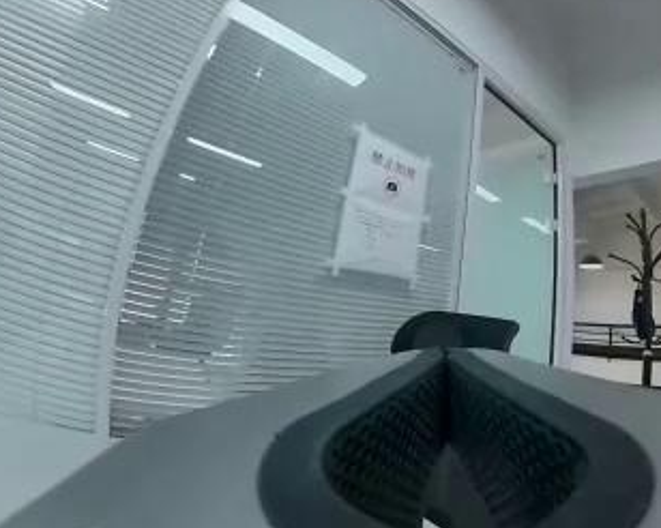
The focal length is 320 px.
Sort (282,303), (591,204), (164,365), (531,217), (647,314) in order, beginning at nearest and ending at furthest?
(164,365), (282,303), (647,314), (531,217), (591,204)

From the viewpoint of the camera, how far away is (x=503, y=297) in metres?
1.39

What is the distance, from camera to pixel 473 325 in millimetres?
659

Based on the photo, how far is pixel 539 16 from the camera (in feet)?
5.00

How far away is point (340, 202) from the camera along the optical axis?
38.52 inches

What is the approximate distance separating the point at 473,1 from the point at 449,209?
3.936 feet

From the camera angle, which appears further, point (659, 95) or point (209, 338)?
point (659, 95)

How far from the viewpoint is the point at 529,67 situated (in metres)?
1.45

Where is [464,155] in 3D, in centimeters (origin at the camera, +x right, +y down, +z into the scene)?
(54.2, -44.7, 121.4)

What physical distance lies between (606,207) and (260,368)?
199.67 inches

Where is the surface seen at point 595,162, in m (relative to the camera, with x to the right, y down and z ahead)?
(1.645, -0.601, 1.513)

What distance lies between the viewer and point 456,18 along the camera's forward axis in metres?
1.17

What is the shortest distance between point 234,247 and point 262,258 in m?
0.08

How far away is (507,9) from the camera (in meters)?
1.37

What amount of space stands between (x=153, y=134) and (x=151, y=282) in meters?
0.34

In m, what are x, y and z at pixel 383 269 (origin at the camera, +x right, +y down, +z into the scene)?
(0.163, 0.019, 1.042)

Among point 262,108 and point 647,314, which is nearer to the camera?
point 262,108

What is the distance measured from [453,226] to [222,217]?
815mm

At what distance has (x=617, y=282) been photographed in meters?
3.69

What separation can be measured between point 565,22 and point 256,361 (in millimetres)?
2774

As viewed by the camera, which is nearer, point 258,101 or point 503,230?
point 258,101

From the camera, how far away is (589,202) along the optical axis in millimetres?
3615

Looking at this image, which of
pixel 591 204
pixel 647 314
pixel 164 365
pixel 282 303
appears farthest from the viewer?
pixel 591 204
